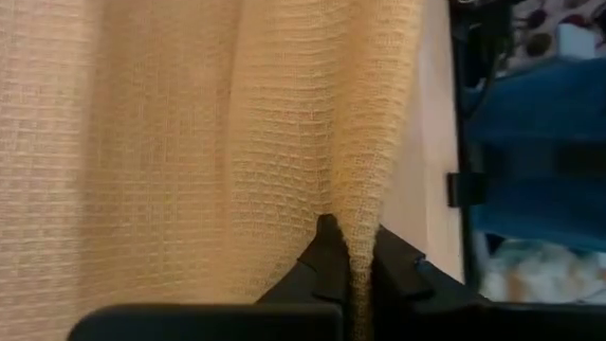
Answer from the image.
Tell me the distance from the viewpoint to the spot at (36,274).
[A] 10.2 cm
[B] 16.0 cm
[A] 10.2 cm
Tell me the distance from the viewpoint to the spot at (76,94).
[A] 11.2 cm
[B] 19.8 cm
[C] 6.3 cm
[A] 11.2 cm
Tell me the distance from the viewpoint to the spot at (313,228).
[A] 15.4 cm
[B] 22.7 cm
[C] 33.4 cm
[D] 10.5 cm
[D] 10.5 cm
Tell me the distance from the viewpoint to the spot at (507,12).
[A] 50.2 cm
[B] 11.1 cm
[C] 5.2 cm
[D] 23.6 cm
[D] 23.6 cm
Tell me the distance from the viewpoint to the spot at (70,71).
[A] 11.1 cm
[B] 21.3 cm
[A] 11.1 cm
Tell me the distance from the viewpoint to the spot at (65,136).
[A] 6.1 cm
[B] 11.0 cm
[B] 11.0 cm
